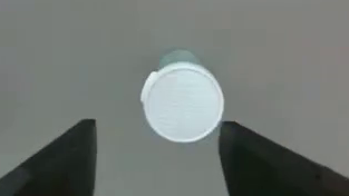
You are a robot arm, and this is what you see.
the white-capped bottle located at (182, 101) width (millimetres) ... 30
